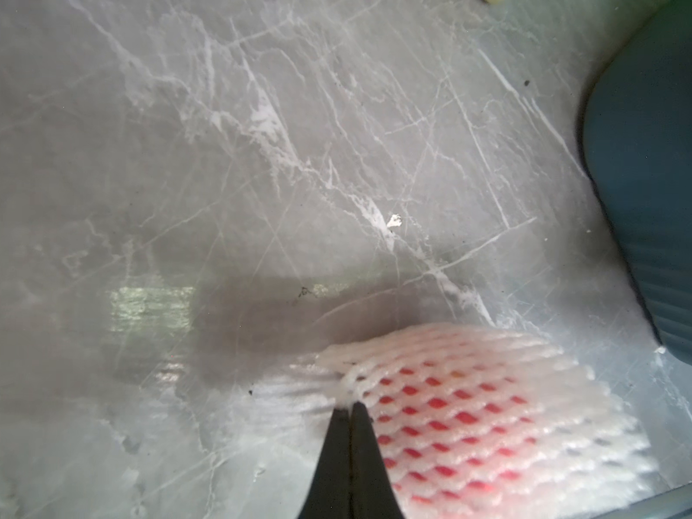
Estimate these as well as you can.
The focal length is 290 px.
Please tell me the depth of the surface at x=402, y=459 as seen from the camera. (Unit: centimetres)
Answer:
10.3 cm from the camera.
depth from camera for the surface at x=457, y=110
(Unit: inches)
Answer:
It's roughly 5.6 in from the lens.
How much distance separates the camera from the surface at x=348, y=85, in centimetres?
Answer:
Around 12.4 cm.
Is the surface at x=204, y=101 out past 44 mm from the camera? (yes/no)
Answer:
yes
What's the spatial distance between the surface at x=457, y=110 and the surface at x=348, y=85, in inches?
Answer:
The distance is about 2.2 in.
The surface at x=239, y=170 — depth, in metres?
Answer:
It's roughly 0.116 m from the lens.
